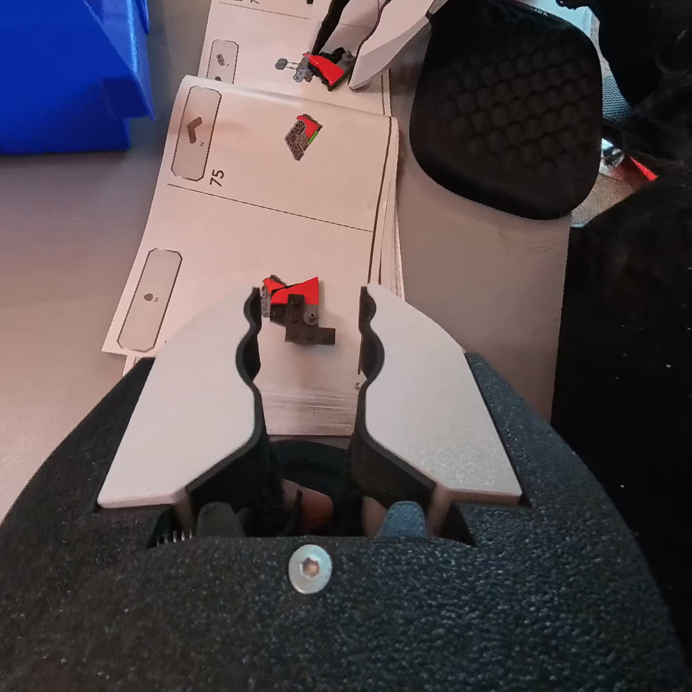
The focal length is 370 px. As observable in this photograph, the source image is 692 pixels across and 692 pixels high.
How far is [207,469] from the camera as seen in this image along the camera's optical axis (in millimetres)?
67

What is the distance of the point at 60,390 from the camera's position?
154 millimetres

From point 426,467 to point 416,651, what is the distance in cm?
2.8

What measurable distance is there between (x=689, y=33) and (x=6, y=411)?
1.450ft

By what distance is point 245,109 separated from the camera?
189 millimetres

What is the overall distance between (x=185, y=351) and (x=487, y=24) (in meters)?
0.317

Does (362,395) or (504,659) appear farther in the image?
(362,395)

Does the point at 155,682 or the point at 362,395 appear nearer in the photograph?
the point at 155,682

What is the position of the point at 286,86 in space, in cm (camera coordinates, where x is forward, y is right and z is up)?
(22.3, -4.0, 17.1)

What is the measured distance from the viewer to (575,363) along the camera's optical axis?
0.701 ft

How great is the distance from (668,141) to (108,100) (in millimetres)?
418

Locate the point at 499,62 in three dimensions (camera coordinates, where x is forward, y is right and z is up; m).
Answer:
(0.247, 0.104, 0.196)

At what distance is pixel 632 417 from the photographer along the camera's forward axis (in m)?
0.189

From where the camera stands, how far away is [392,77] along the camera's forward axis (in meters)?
0.247

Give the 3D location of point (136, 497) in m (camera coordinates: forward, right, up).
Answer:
(0.062, -0.036, -0.025)

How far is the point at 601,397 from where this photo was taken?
0.659ft

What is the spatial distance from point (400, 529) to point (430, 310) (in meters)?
0.159

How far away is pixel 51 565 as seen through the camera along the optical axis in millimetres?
53

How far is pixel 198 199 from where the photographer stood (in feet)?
0.605

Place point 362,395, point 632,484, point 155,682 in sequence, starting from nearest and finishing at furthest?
1. point 155,682
2. point 362,395
3. point 632,484

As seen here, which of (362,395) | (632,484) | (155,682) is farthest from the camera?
(632,484)

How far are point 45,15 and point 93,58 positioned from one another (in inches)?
0.79
